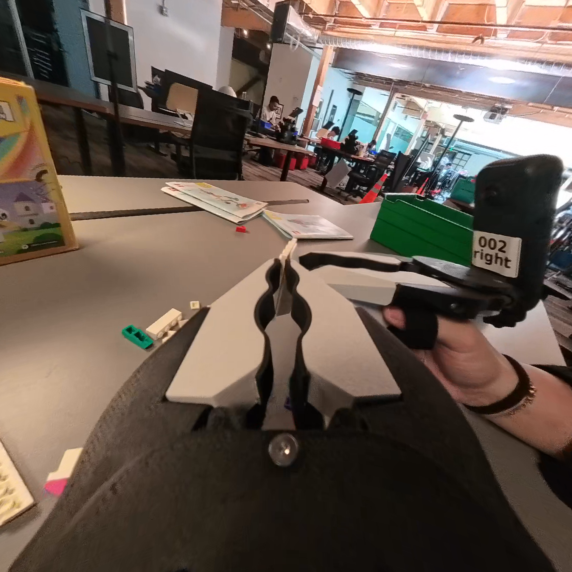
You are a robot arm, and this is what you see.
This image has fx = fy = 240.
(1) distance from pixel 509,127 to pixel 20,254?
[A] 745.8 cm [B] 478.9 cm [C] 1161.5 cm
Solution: A
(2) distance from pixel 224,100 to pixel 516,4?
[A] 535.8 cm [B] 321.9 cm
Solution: A
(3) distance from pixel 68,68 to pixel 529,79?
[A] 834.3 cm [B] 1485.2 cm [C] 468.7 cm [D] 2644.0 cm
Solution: A
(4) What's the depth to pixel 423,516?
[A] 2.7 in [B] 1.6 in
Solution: B
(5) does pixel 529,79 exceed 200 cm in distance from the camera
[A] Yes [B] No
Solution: A
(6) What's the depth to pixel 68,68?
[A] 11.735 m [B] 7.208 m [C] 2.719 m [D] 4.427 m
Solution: D
